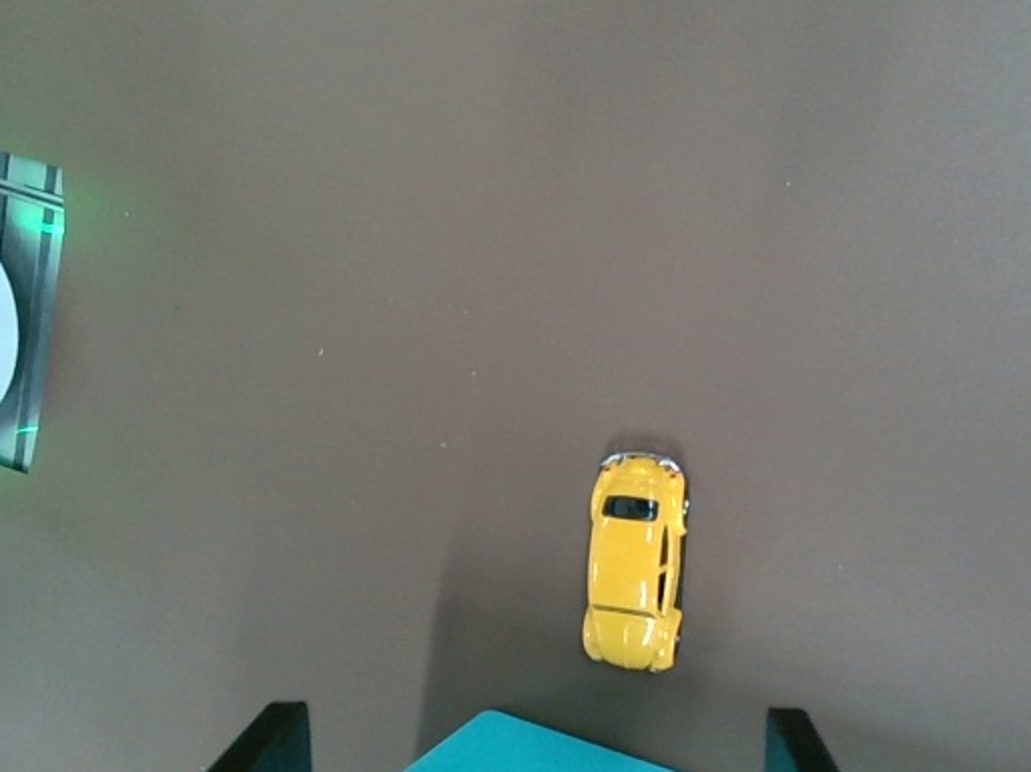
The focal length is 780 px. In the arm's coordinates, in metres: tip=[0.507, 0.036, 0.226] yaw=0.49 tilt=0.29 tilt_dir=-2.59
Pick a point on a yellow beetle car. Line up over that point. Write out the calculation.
Yellow beetle car: pixel (638, 498)
Spot straight below the gripper: (704, 503)
Error right in the image ≈ -0.028 m
Error up in the image ≈ 0.006 m
Image right, in the arm's axes = (cos(yaw), sin(yaw)) = (cos(0.49), sin(0.49)) = (0.882, 0.471)
Image up, in the arm's axes = (-sin(yaw), cos(yaw)) = (-0.471, 0.882)
Move = error right × image right + error up × image up = -0.028 × (0.882, 0.471) + 0.006 × (-0.471, 0.882) = (-0.028, -0.008) m
Target = tip + move = (0.507, 0.036) + (-0.028, -0.008) = (0.479, 0.028) m
Length of the move = √((-0.028)² + (-0.008)²) = 0.029 m
Lined up to begin with (within 0.02 m)? 0.029 ≥ 0.02, so no
